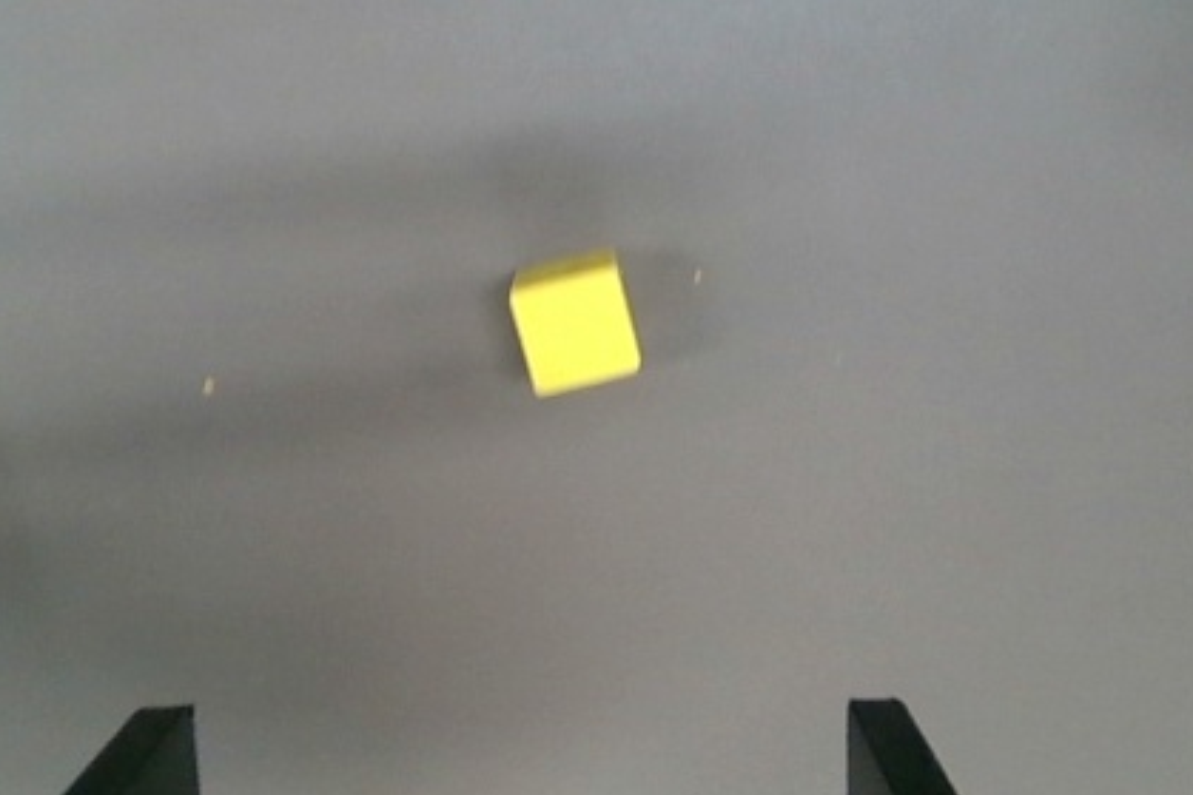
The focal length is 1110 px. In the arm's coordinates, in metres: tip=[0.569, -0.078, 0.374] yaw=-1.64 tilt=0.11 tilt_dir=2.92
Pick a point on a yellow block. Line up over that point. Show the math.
Yellow block: at (573, 317)
Spot straight below the gripper: (577, 288)
Gap right in the picture ≈ -0.002 m
Gap up in the picture ≈ -0.013 m
Picture right, in the arm's axes = (cos(yaw), sin(yaw)) = (cos(-1.64), sin(-1.64)) = (-0.069, -0.998)
Picture up, in the arm's axes = (-sin(yaw), cos(yaw)) = (0.998, -0.069)
Move = gap right × picture right + gap up × picture up = -0.002 × (-0.069, -0.998) + (-0.013) × (0.998, -0.069) = (-0.013, 0.003) m
New position = tip + move = (0.569, -0.078) + (-0.013, 0.003) = (0.556, -0.075) m
Length of the move = √((-0.013)² + 0.003²) = 0.013 m
Already lined up (within 0.02 m)? 0.013 < 0.02, so yes
